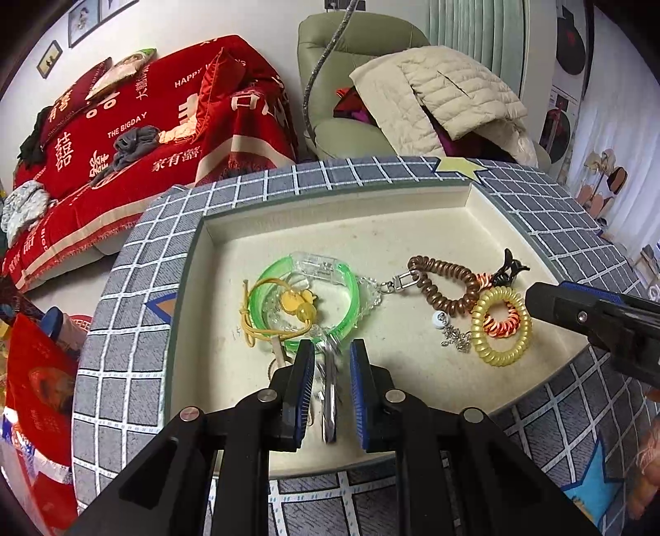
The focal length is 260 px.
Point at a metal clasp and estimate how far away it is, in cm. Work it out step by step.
Location: (395, 285)
Endpoints: (379, 289), (420, 276)
Size in the image = √((420 − 379)² + (289 − 276)²) = 43 px
True size ≈ 3.2 cm
Depth = focal length × true size / size in the image = 260 × 3.2 / 43 = 19.3 cm
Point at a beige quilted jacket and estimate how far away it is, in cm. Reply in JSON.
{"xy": [464, 95], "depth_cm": 42.3}
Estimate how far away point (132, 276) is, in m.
0.21
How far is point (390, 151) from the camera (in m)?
0.53
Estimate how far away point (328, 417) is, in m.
0.12
